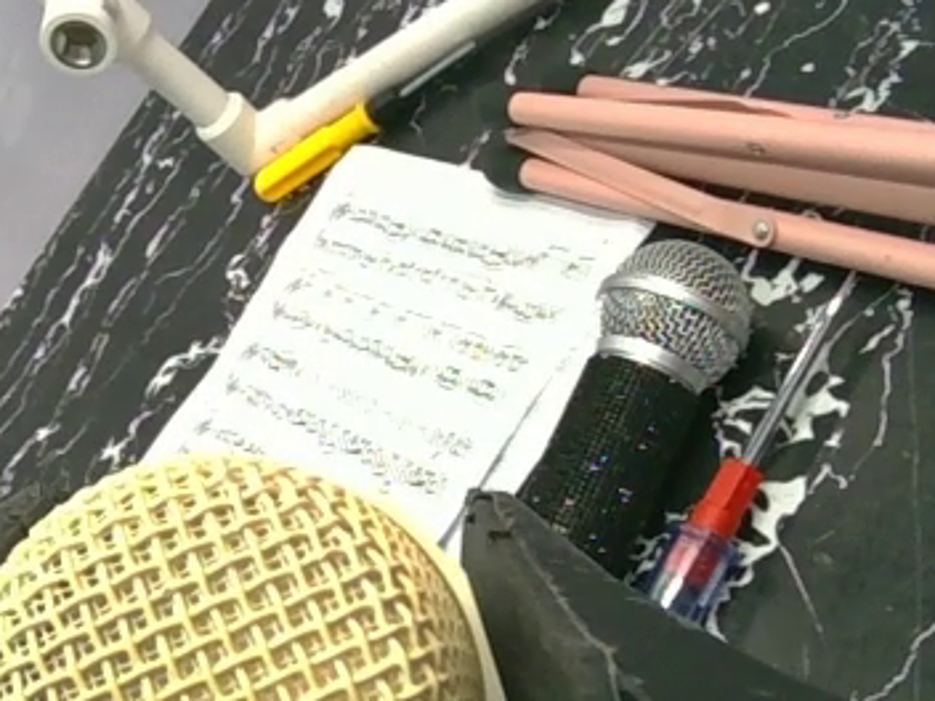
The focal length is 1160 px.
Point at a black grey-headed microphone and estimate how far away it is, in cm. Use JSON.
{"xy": [670, 298], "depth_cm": 37.0}
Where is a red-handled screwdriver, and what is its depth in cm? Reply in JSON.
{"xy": [694, 566], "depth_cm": 34.5}
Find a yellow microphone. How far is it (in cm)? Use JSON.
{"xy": [235, 691], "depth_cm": 9.6}
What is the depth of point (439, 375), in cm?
48.8
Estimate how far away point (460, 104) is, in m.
0.585
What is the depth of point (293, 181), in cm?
64.0
